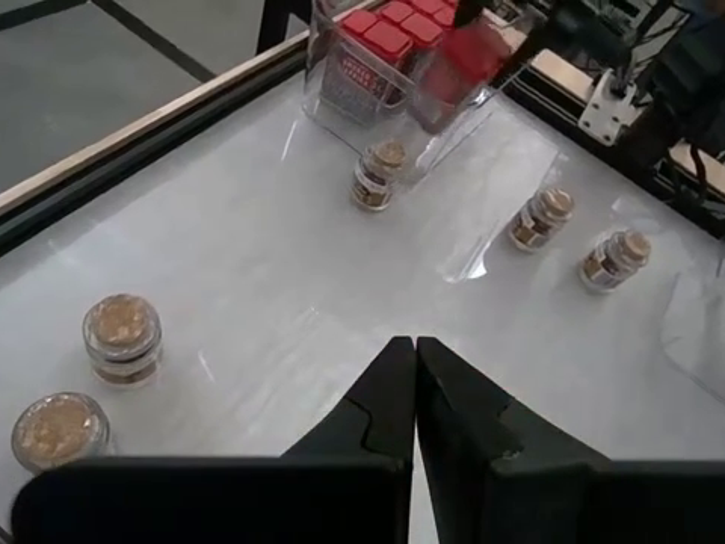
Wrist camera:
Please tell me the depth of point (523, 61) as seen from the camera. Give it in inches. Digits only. 15.6
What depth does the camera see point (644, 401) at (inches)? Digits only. 16.5
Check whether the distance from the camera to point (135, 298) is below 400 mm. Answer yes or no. yes
